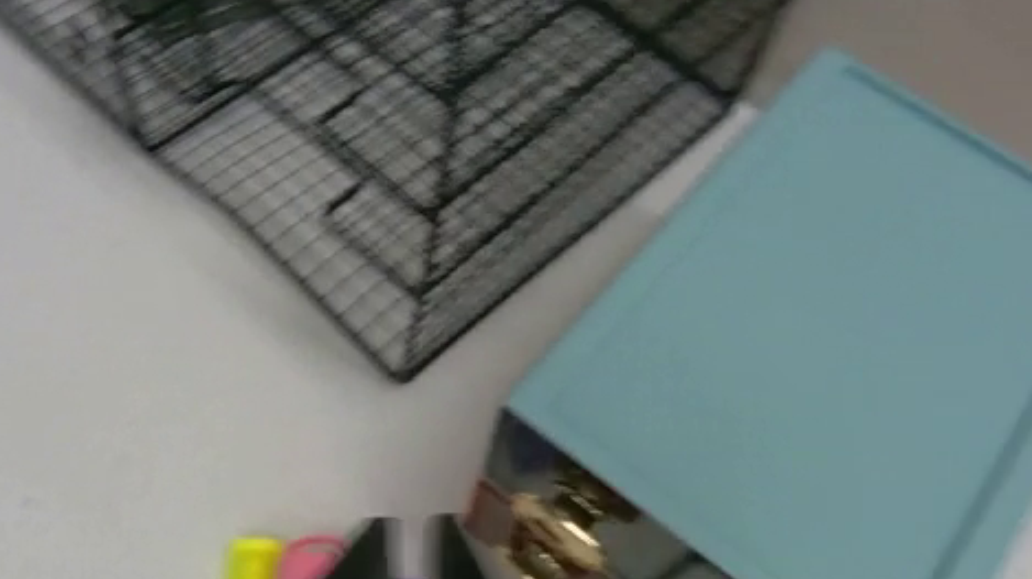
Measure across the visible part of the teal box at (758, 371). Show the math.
Real size ≈ 15.8 cm
Opposite edges: (612, 284), (1018, 526)
Size in pixels = √((1018 − 612)² + (526 − 284)²) = 473 px
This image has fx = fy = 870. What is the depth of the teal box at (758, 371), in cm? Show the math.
Distance = focal length × real size ÷ size in pixels = 870 × 15.8 ÷ 473 = 29.1 cm
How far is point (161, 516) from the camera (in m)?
0.421
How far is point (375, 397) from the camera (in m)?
0.454
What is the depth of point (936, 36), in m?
0.465
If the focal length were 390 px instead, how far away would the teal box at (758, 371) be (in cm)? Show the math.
Distance = focal length × real size ÷ size in pixels = 390 × 15.8 ÷ 473 = 13.0 cm
